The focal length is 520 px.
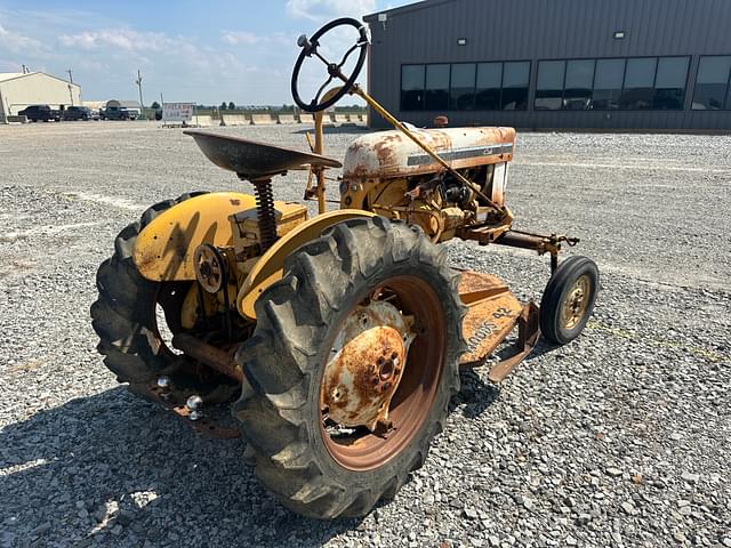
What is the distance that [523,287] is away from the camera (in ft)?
17.7

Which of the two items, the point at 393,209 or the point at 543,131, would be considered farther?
the point at 543,131

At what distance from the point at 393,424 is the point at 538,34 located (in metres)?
23.7

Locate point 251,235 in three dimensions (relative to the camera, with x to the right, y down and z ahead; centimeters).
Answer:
(-61, -21, 279)

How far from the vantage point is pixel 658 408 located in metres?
3.30

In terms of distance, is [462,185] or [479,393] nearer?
[479,393]

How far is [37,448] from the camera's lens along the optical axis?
294cm

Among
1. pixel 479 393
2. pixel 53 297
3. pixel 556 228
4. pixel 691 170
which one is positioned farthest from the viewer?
pixel 691 170

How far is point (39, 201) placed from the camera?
396 inches

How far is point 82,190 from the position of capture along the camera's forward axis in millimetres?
11523

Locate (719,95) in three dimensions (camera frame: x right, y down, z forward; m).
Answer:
(14.34, -7.25, 20.95)

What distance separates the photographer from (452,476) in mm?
2732

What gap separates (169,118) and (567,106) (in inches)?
1064

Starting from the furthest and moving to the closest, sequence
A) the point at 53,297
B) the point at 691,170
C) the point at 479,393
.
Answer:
1. the point at 691,170
2. the point at 53,297
3. the point at 479,393

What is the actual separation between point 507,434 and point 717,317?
9.30ft

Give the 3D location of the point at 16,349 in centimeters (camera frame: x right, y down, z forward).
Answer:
(-280, 61, 414)

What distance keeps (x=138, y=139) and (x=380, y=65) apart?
12.2 m

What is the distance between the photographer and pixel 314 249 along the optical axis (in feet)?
6.73

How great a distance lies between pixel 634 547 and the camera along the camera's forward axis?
231cm

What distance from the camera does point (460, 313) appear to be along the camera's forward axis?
2709 mm

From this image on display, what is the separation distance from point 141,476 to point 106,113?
57.8 m

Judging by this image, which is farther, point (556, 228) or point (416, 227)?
point (556, 228)

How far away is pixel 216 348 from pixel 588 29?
24.0 m
